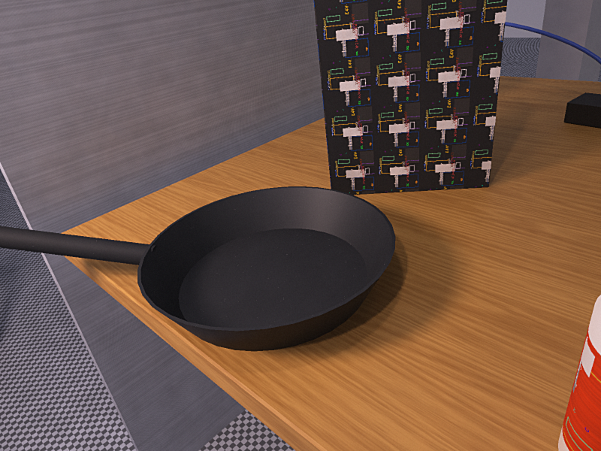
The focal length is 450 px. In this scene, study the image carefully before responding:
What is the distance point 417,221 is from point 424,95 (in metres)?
0.14

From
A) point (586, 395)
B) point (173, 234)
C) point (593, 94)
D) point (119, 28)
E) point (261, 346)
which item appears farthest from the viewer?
point (593, 94)

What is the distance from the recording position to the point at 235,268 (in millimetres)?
467

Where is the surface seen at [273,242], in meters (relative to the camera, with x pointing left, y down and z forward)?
(0.031, 0.019, 0.503)

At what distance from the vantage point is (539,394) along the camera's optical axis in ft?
0.99

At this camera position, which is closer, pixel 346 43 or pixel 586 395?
pixel 586 395

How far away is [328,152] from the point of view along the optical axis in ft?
1.85

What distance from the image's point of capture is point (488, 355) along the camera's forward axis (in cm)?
33.6

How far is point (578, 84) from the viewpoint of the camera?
893 millimetres

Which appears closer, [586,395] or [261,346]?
[586,395]

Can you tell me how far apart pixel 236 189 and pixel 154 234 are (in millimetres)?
139

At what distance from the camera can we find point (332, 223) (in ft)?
1.65

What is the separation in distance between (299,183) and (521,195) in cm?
28.6

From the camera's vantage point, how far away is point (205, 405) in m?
0.96

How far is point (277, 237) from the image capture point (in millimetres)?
512

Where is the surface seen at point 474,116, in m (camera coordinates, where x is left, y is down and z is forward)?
(-0.201, -0.126, 0.522)

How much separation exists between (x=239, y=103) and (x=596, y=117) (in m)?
0.57

